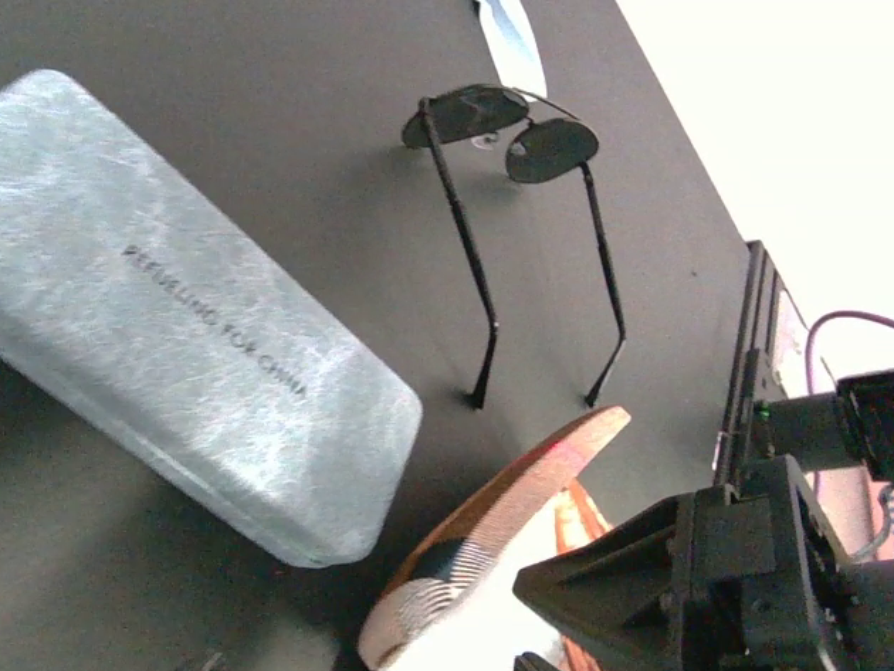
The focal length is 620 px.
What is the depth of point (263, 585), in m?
0.201
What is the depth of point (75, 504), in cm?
17.0
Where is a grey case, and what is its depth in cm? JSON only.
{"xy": [40, 227], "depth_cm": 15.1}
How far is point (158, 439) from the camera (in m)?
0.164
